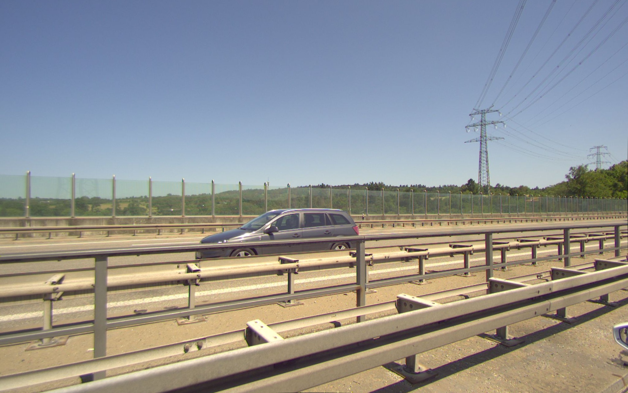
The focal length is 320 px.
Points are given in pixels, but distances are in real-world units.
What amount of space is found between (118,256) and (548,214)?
52832mm

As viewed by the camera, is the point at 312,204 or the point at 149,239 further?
the point at 312,204

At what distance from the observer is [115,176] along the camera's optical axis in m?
19.9

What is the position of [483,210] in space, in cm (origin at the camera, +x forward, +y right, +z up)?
(3969, 2058, -133)

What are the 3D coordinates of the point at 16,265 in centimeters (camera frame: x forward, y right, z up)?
(853, -795, -170)

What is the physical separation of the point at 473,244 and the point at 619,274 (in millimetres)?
2455

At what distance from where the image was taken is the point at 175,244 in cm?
1397

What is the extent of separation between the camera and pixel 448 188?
119 ft

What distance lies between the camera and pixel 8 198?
1733 centimetres

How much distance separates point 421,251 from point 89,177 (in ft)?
68.2

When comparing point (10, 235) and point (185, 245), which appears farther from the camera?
point (10, 235)

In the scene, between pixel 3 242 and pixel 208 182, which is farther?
pixel 208 182

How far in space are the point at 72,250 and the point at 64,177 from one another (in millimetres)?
9152

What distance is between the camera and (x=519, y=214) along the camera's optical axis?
136 feet

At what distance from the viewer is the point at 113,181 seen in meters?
19.8

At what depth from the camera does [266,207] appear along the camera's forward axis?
24.9 m

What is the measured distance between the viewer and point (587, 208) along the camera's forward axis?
55499 mm

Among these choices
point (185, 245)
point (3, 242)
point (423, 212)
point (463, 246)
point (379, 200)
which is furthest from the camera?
point (423, 212)

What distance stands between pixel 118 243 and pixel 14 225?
681 cm

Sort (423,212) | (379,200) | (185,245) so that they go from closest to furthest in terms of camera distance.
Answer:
(185,245) → (379,200) → (423,212)

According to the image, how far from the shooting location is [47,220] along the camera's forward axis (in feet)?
59.3

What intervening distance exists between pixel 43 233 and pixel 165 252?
12.1 meters

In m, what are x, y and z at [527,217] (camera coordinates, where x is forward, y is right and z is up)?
(44.96, 29.51, -2.47)
